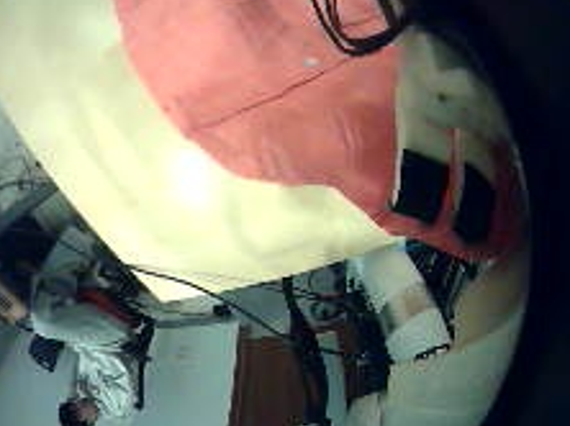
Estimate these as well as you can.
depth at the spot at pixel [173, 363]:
45 in
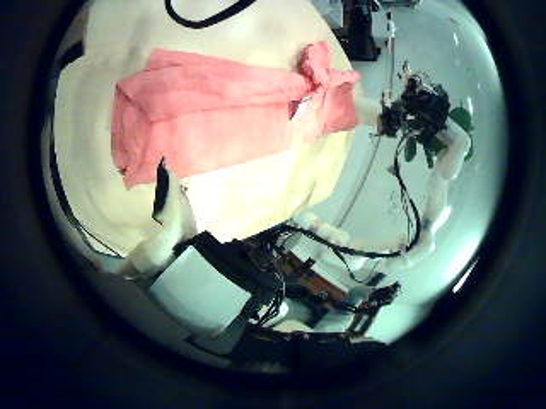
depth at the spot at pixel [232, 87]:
7 in
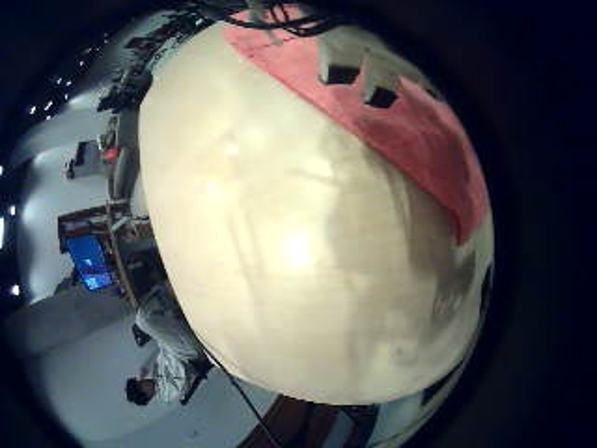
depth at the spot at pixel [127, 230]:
79 in
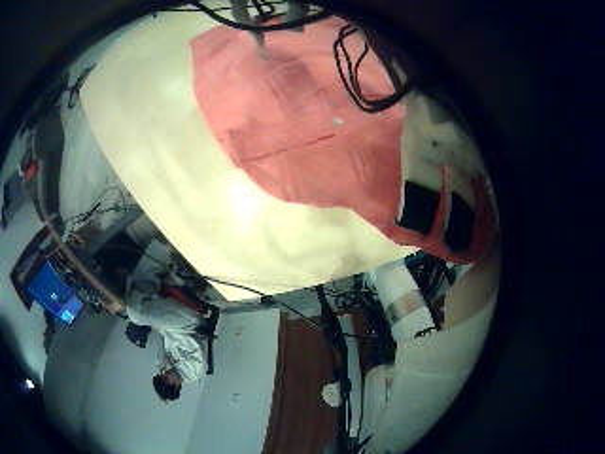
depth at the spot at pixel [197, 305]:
41 in
